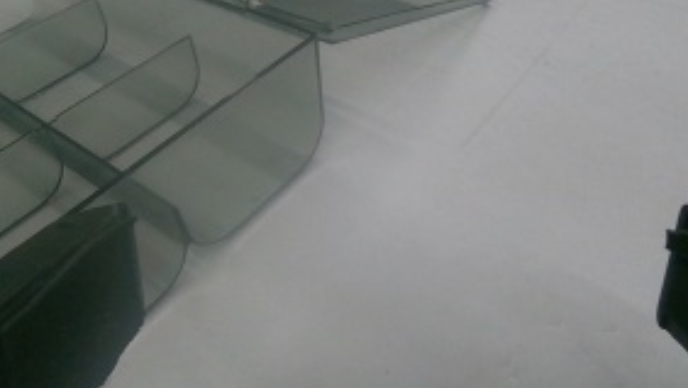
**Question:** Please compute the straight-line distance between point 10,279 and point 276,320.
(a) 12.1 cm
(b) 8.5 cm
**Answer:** b

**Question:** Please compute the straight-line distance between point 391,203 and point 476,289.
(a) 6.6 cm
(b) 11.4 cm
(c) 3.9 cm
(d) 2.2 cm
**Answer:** c

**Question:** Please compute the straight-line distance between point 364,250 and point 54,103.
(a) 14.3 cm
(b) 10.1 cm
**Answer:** a

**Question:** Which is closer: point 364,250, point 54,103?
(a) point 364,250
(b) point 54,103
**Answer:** a

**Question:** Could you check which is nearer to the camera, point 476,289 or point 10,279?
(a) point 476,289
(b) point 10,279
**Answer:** b

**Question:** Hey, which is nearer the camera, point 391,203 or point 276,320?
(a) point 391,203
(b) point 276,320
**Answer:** b

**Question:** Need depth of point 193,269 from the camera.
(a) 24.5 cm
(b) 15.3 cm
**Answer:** b

